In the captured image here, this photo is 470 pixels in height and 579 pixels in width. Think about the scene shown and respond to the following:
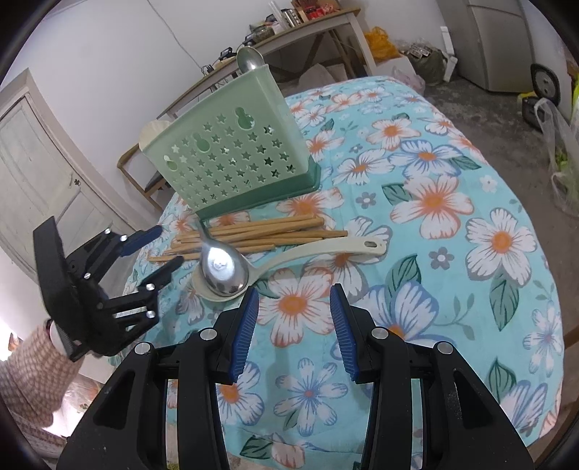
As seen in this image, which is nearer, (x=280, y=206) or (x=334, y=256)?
(x=334, y=256)

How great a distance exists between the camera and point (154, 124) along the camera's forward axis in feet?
0.812

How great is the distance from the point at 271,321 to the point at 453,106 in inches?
65.62

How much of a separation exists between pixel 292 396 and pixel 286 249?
0.126m

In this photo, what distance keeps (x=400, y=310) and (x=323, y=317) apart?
0.053 m

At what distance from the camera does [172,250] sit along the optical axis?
0.293 metres

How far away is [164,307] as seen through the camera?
23.2 centimetres

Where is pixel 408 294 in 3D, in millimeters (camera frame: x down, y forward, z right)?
(37, 127, 73)

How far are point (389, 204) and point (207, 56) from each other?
2.672 metres

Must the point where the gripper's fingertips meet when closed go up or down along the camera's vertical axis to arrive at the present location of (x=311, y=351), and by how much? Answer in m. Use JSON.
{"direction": "down", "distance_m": 0.039}

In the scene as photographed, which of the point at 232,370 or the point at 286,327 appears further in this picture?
the point at 286,327

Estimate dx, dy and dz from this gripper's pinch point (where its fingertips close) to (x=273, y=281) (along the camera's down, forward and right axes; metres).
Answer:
(0.001, 0.057, -0.020)

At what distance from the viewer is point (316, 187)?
0.777ft

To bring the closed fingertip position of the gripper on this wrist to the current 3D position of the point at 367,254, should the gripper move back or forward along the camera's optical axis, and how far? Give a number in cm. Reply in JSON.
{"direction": "forward", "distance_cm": 3.2}

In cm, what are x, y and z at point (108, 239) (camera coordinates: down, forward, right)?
(0.2, 18.9, -21.5)

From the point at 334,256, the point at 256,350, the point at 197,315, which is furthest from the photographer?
the point at 197,315

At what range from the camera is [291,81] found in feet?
4.276

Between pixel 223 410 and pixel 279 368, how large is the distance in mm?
62

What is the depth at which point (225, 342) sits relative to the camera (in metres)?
0.075

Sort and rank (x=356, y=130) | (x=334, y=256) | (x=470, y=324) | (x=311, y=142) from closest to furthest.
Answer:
(x=470, y=324)
(x=334, y=256)
(x=356, y=130)
(x=311, y=142)

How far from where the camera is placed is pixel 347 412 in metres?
0.096

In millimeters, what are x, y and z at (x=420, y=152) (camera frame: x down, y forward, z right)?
(-88, 191, 128)

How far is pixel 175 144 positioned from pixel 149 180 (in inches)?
62.29

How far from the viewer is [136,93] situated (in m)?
1.223

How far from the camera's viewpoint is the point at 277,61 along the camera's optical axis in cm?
148.9

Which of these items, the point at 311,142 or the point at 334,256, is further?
the point at 311,142

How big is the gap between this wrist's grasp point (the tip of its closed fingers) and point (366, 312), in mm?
47
